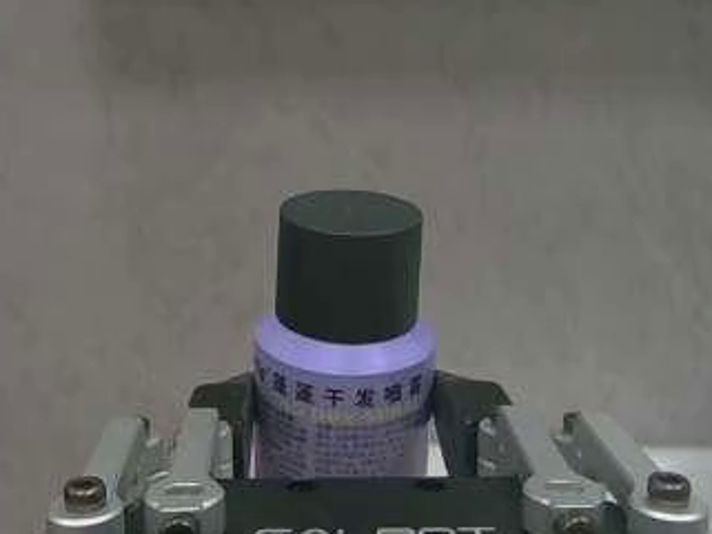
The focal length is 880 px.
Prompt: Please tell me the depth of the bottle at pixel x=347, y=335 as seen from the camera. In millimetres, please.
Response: 180

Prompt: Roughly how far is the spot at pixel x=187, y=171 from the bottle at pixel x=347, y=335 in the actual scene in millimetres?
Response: 351

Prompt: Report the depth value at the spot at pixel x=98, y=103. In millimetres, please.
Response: 492

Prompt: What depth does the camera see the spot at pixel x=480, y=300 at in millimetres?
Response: 555

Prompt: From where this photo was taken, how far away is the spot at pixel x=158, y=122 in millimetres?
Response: 499

